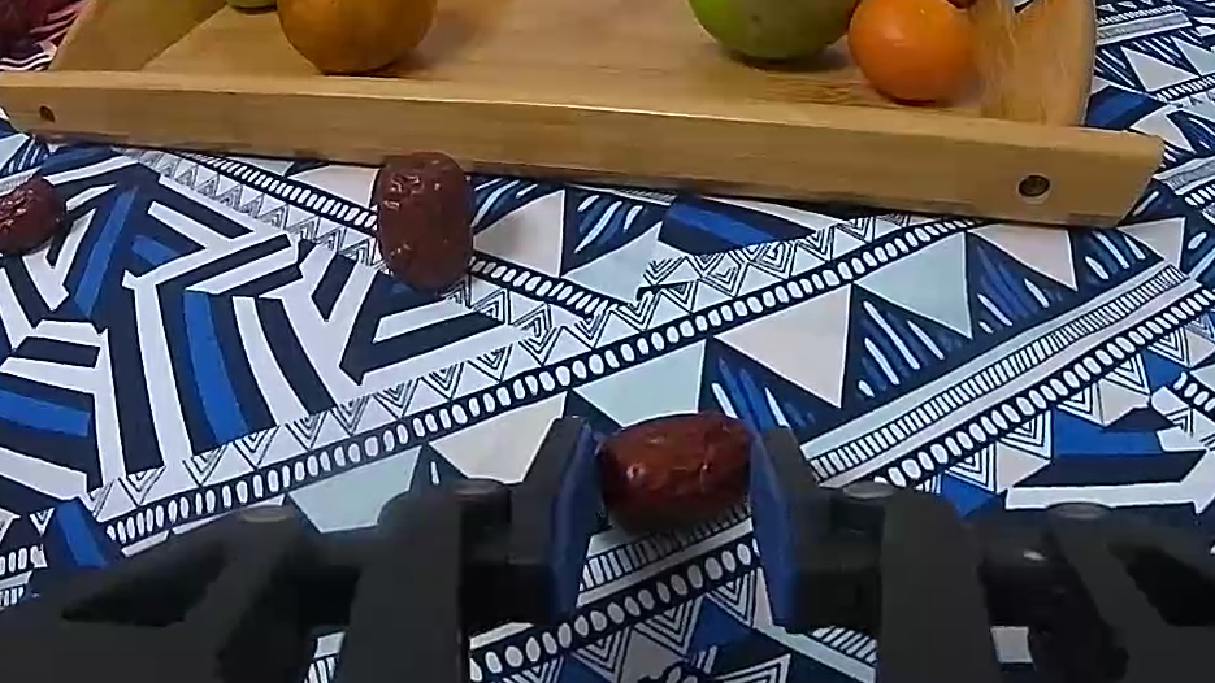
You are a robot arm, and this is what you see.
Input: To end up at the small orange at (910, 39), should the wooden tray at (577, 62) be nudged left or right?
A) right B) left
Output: A
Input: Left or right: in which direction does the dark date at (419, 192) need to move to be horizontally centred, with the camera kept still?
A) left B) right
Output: B
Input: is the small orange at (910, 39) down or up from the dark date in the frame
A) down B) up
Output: B
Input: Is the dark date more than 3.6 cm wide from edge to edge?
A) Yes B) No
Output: B
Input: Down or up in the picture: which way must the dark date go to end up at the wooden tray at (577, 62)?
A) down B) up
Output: B
